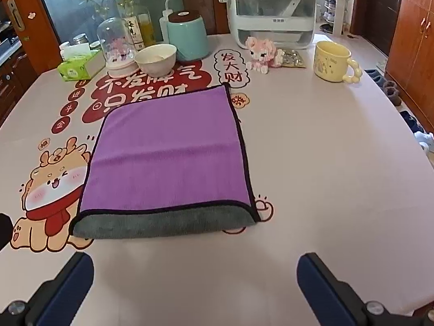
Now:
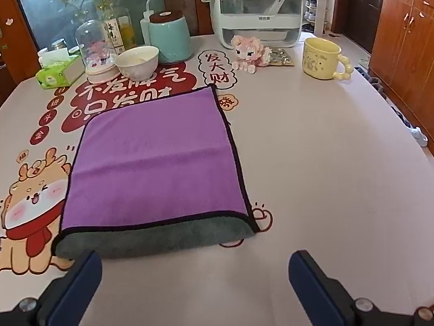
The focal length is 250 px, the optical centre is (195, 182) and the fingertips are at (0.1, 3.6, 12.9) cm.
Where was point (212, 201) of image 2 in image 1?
[218, 191]
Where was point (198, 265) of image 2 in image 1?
[203, 248]
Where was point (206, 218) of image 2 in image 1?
[211, 206]
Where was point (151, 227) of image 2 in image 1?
[161, 212]
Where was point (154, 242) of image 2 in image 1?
[164, 226]
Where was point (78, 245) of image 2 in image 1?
[93, 226]
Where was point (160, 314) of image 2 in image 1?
[165, 291]
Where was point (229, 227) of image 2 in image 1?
[232, 216]
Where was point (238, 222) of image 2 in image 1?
[241, 211]
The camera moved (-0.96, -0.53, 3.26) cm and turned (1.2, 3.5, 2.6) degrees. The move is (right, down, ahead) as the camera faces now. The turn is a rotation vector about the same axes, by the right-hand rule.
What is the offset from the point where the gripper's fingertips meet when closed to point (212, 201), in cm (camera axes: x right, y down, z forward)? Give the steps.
In image 1: (218, 191)
Lens distortion: small
Without the rotation = (218, 191) rotated by (-1.2, -3.5, -2.6) degrees = (203, 195)
Shift in x = 203 − 212 = -9 px, too small to triangulate
Estimated depth ≈ 35.1 cm
Right of the camera = (x − centre x) × depth ÷ focal length = (212 − 195) × 35.1 ÷ 250 = 2.4 cm
Down from the camera = (y − centre y) × depth ÷ focal length = (201 − 182) × 35.1 ÷ 250 = 2.7 cm
Offset = (right, down, depth) − fingertips = (2.4, 2.7, 35.1) − (0.1, 3.6, 12.9) = (2.3, -0.9, 22.2) cm
If I closed now, would that point be between the fingertips? no
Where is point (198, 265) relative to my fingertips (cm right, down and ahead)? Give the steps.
In image 1: (203, 248)
Lens distortion: too large to triangulate
Estimated depth ≈ 30.2 cm
Right of the camera ≈ 0.5 cm
Down from the camera ≈ 10.5 cm
Offset = (right, down, depth) − fingertips = (0.5, 10.5, 30.2) − (0.1, 3.6, 12.9) = (0.4, 6.9, 17.3) cm
If I closed now, would that point be between the fingertips? no
